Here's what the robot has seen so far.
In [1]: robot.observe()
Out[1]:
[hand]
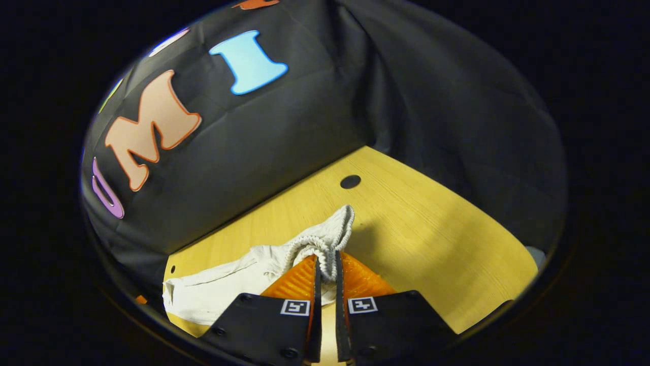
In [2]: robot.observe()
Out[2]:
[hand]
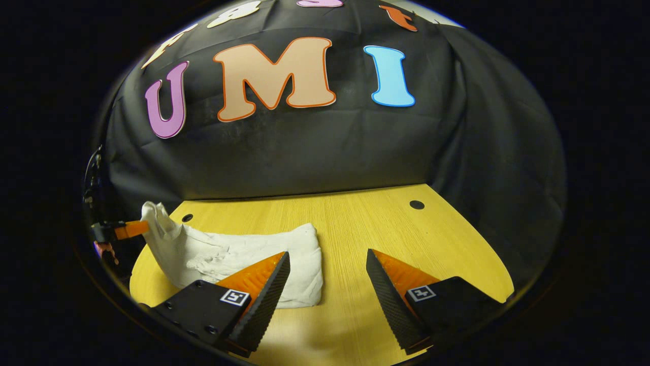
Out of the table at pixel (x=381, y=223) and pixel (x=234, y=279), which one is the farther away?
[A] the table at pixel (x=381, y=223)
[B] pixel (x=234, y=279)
A
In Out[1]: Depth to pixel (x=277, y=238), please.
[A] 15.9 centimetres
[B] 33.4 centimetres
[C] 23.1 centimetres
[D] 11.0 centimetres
B
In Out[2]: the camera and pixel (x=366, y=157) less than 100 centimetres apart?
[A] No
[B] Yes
B
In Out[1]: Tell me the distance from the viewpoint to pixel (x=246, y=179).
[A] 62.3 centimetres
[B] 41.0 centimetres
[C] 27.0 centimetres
B
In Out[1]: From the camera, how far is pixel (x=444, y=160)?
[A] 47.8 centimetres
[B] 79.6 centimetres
A
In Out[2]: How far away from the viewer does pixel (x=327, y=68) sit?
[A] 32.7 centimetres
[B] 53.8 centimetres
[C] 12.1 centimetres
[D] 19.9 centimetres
A
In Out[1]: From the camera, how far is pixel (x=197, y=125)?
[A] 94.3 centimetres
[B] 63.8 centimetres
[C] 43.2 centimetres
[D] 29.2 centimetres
D
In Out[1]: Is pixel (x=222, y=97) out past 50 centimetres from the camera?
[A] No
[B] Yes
A
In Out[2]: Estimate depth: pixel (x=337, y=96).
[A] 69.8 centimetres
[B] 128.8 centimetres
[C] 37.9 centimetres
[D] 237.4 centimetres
C
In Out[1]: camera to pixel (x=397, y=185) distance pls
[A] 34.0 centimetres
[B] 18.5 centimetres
A
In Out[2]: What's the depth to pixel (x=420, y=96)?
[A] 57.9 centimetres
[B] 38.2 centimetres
B
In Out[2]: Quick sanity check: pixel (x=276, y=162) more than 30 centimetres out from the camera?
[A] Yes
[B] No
A
